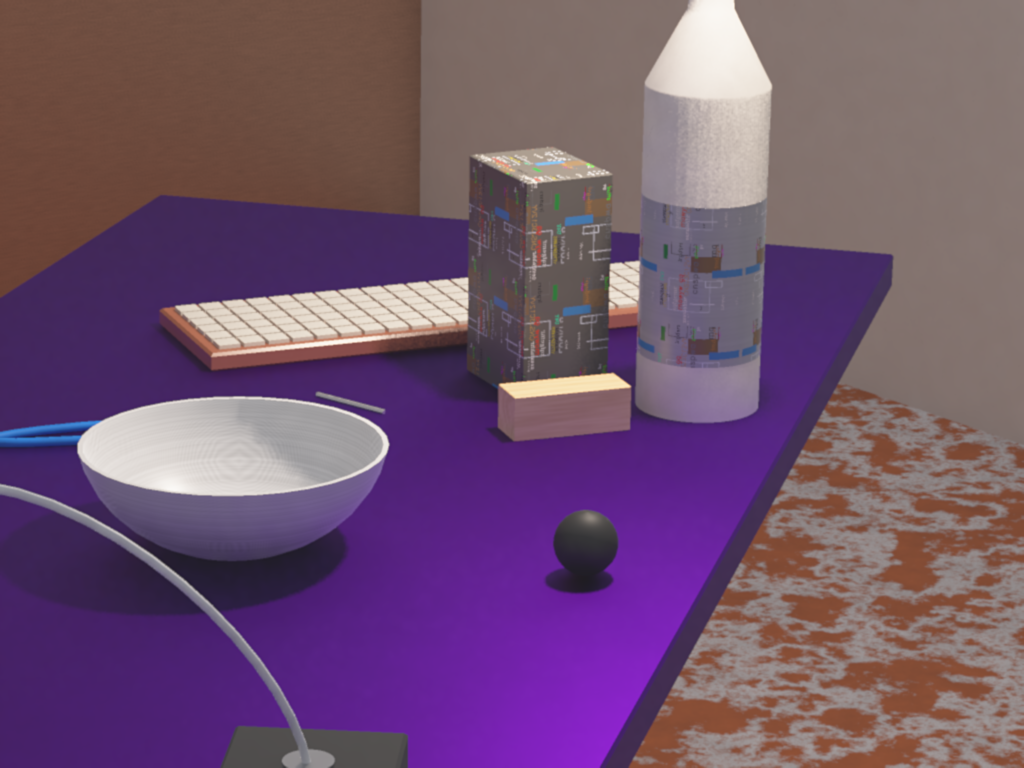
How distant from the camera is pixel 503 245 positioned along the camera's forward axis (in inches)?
87.26

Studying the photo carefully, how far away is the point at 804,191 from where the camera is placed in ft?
17.084

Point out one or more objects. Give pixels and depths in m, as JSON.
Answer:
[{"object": "box", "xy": [538, 266], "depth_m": 2.194}, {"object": "ball", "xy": [585, 542], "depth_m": 1.874}]

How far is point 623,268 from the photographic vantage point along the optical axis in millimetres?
2513

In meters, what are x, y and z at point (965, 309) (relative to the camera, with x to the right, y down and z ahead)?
(0.723, -0.119, 4.966)

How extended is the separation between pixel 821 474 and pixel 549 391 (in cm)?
266.2

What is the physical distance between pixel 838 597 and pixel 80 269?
194.1 cm

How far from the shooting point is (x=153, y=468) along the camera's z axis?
199.2 cm

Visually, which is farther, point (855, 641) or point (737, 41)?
point (855, 641)

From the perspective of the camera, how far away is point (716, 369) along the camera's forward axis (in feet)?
7.144

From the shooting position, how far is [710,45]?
2.125m

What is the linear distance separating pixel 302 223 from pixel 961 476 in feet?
7.414

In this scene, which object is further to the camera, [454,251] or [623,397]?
[454,251]

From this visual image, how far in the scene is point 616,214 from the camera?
559.8 cm

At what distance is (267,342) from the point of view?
230.6 centimetres

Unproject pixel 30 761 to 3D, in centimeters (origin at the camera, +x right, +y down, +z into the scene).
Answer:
(-25.1, 19.7, 162.5)

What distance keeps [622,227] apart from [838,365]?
3235 mm

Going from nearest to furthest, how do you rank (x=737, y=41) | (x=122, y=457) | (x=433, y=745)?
1. (x=433, y=745)
2. (x=122, y=457)
3. (x=737, y=41)
